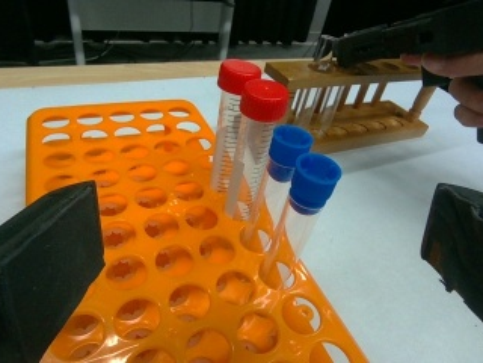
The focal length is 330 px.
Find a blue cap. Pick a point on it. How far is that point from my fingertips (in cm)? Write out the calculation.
Where the fingertips would meet: at (259, 204), depth ≈ 11.4 cm
Blue cap: at (319, 171), depth ≈ 11.8 cm
Forward = object depth - fingertip depth = 11.8 - 11.4 = 0.4 cm
Right of the fingertips ≈ 2.2 cm
Down from the fingertips ≈ -1.1 cm
Straight-line distance = sqrt(forward^2 + right^2 + down^2) = sqrt(0.4^2 + 2.2^2 + (-1.1)^2) = 2.5 cm
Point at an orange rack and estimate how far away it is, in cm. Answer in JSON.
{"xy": [178, 306], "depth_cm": 14.6}
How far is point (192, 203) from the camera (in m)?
0.187
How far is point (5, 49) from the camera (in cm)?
147.7
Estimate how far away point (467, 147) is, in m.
0.406
